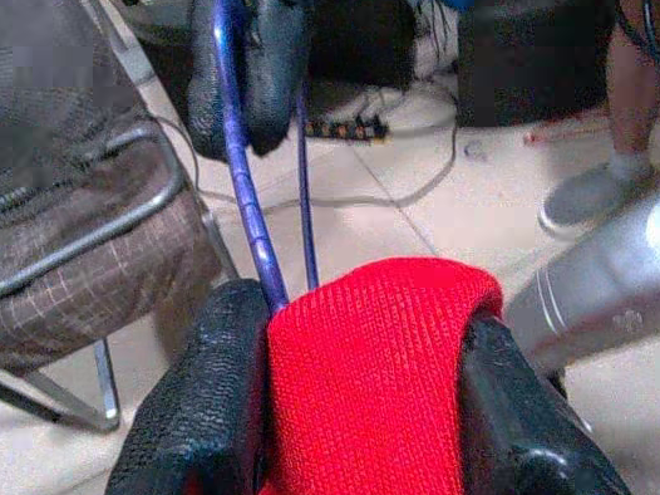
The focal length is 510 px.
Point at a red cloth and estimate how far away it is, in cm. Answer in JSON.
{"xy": [364, 488], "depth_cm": 7.1}
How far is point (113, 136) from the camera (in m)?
0.97
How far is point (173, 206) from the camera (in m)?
0.83
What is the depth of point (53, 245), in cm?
83.2
